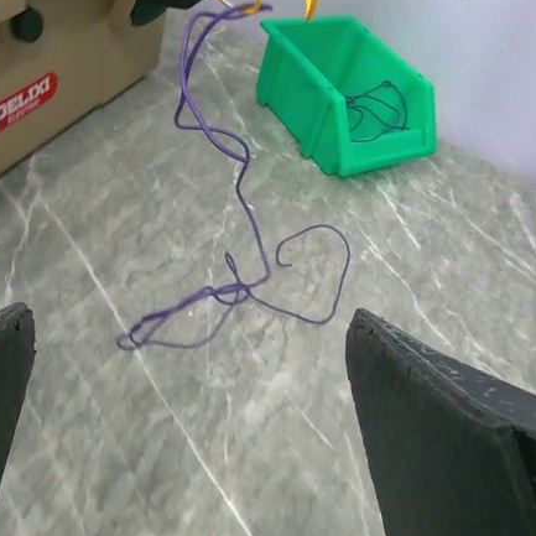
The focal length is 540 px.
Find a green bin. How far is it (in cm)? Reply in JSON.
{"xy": [375, 102], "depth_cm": 56.9}
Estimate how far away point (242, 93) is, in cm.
59.1
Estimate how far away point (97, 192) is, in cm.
45.2
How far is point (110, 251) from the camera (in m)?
0.41
